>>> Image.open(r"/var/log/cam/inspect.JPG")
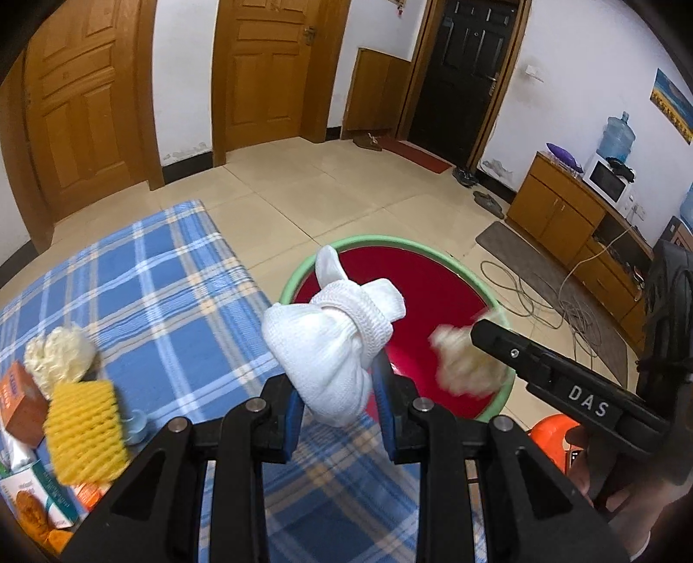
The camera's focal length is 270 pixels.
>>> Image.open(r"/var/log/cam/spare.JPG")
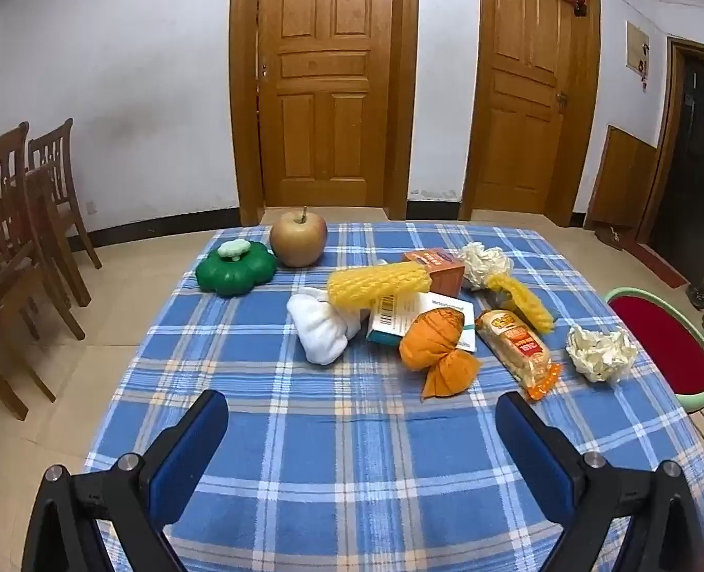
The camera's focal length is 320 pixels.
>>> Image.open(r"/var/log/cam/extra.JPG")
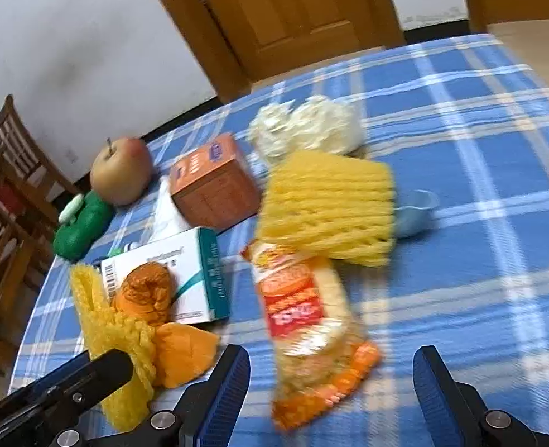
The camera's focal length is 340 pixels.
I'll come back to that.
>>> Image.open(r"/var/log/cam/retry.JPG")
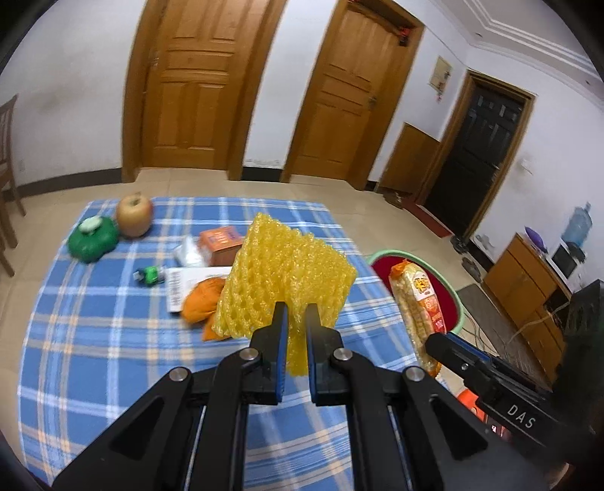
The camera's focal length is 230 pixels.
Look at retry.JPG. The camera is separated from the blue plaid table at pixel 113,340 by 17.5 centimetres.
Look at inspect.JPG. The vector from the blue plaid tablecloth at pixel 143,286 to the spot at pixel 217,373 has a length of 12.0 centimetres.
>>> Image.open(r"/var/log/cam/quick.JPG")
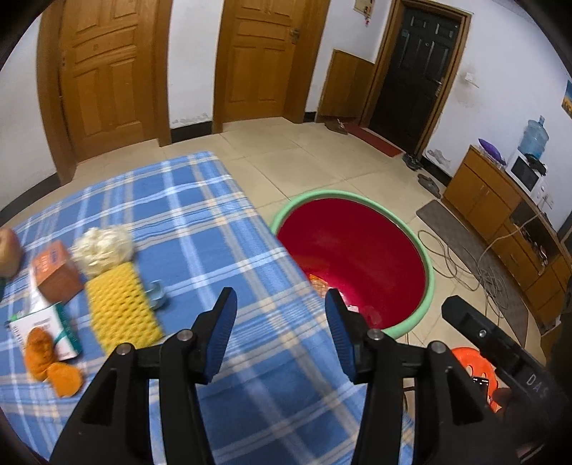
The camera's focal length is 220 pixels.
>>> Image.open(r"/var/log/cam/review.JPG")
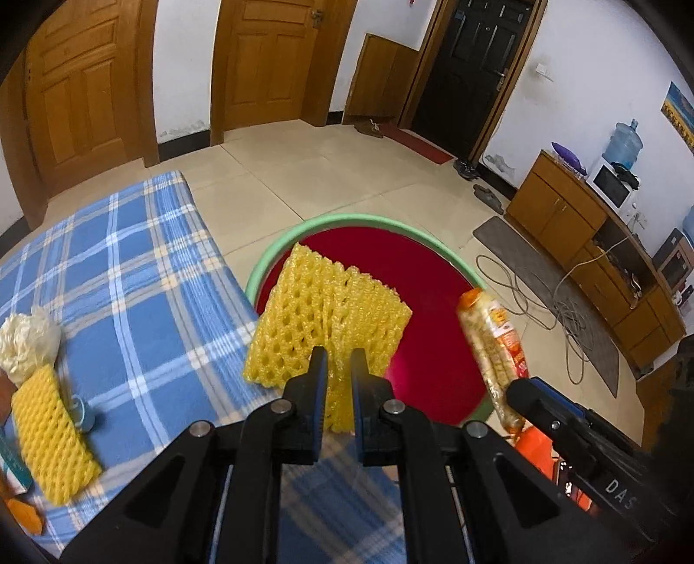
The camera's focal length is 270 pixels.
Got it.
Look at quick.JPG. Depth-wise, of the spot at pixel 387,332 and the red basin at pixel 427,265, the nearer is the spot at pixel 387,332.
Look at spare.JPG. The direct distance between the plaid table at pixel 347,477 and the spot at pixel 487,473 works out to 9.0 centimetres.
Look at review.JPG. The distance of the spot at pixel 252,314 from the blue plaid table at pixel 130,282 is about 10.9 centimetres.
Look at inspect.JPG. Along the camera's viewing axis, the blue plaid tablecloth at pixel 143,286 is 19.7 centimetres out.
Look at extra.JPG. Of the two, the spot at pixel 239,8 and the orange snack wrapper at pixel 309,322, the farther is the spot at pixel 239,8.
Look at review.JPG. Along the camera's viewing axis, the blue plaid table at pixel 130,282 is 16.0 centimetres out.
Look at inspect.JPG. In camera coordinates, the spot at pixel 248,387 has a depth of 16.3 centimetres.
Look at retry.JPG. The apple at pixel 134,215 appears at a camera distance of 27.1 centimetres.
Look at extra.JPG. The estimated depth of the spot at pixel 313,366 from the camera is 12.6 centimetres.
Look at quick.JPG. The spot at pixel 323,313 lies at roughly 19.4 centimetres from the camera.
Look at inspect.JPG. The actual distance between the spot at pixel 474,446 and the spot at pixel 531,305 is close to 136.7 centimetres.
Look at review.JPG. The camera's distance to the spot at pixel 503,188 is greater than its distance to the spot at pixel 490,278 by 75.1 centimetres.
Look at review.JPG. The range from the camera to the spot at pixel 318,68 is 153.0 centimetres.
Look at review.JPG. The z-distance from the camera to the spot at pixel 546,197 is 124.8 centimetres.
